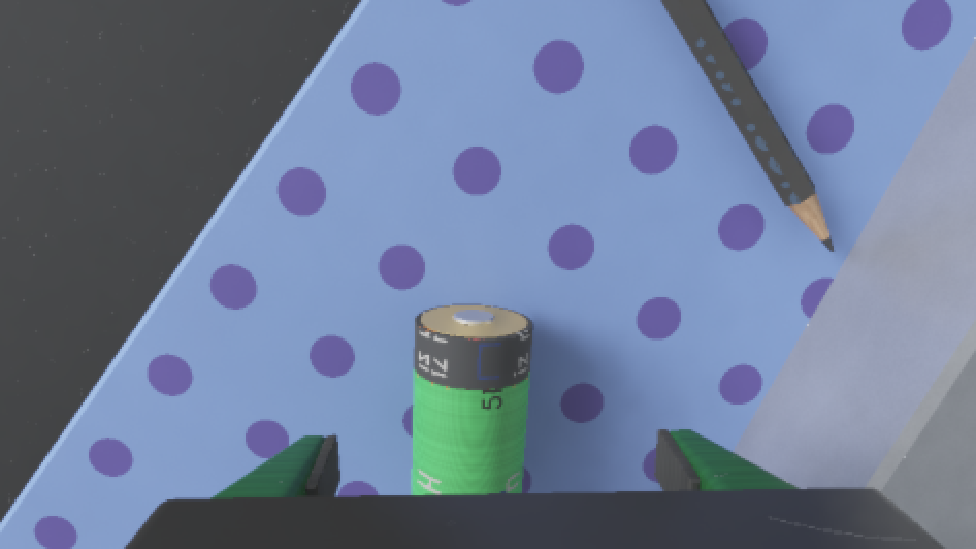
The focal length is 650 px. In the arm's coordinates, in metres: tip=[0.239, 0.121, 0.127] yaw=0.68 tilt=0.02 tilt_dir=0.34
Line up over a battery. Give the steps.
Battery: pixel (469, 399)
Going straight down, the gripper lands at: (487, 382)
Gap right in the image ≈ -0.004 m
Gap up in the image ≈ -0.005 m
Image right, in the arm's axes = (cos(yaw), sin(yaw)) = (cos(0.68), sin(0.68)) = (0.778, 0.629)
Image up, in the arm's axes = (-sin(yaw), cos(yaw)) = (-0.629, 0.778)
Move = gap right * image right + gap up * image up = -0.004 * (0.778, 0.629) + (-0.005) * (-0.629, 0.778) = (0.000, -0.006) m
Target = tip + move = (0.239, 0.121) + (0.000, -0.006) = (0.239, 0.115) m
Distance to move = sqrt(0.000^2 + (-0.006)^2) = 0.006 m
Lined up before the move (within 0.02 m)? 0.006 < 0.02, so yes
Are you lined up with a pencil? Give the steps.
Pencil: pixel (729, 79)
Going straight down, the gripper lands at: (487, 382)
Gap right in the image ≈ 0.066 m
Gap up in the image ≈ 0.075 m
Image right, in the arm's axes = (cos(yaw), sin(yaw)) = (cos(0.68), sin(0.68)) = (0.778, 0.629)
Image up, in the arm's axes = (-sin(yaw), cos(yaw)) = (-0.629, 0.778)
Move = gap right * image right + gap up * image up = 0.066 * (0.778, 0.629) + 0.075 * (-0.629, 0.778) = (0.004, 0.100) m
Target = tip + move = (0.239, 0.121) + (0.004, 0.100) = (0.243, 0.221) m
Distance to move = sqrt(0.004^2 + 0.100^2) = 0.100 m
Lined up (within 0.02 m)? 0.100 >= 0.02, so no
